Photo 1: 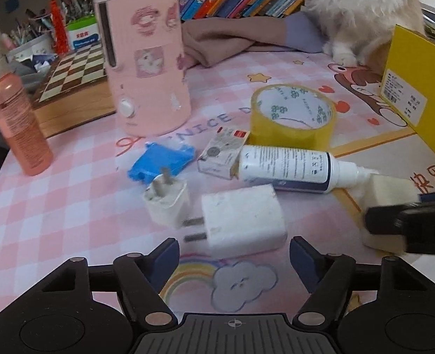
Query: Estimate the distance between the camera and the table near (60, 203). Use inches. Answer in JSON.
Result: {"estimate_in": 8.4}
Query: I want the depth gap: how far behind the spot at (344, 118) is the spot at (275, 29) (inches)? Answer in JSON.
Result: {"estimate_in": 5.7}
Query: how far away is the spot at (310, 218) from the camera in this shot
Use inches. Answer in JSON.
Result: {"estimate_in": 7.5}
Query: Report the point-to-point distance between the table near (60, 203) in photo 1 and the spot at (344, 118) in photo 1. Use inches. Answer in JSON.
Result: {"estimate_in": 12.9}
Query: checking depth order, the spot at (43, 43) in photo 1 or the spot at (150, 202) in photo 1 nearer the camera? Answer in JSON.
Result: {"estimate": "spot at (150, 202) in photo 1"}
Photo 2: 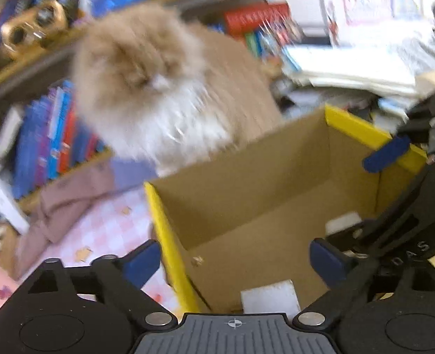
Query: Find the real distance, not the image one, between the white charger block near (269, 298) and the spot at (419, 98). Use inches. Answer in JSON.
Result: {"estimate_in": 18.1}
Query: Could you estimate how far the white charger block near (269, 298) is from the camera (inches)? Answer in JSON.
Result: {"estimate_in": 8.9}
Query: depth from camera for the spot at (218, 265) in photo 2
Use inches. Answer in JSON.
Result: {"estimate_in": 12.0}
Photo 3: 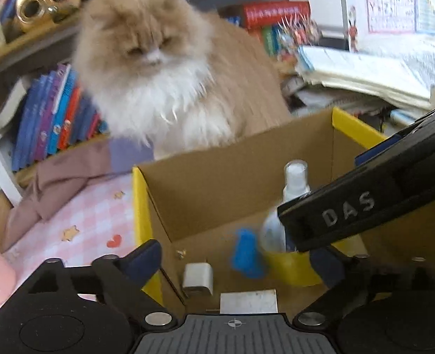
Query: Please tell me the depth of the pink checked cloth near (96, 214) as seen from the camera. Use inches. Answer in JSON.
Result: {"estimate_in": 15.8}
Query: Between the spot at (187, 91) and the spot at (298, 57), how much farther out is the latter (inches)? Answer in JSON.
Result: {"estimate_in": 7.4}
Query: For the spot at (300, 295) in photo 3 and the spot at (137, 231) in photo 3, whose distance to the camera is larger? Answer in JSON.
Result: {"estimate": "spot at (300, 295) in photo 3"}
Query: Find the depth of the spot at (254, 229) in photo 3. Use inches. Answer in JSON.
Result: {"estimate_in": 12.4}
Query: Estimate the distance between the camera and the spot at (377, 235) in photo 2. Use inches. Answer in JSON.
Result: {"estimate_in": 5.0}
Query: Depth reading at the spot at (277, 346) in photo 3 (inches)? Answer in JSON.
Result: {"estimate_in": 2.0}
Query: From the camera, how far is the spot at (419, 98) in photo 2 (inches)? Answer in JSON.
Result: {"estimate_in": 14.8}
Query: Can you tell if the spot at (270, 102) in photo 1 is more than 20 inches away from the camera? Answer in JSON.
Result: {"estimate": false}
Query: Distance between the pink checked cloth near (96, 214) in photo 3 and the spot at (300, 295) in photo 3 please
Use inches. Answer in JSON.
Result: {"estimate_in": 13.3}
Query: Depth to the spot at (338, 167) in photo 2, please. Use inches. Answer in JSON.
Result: {"estimate_in": 13.1}
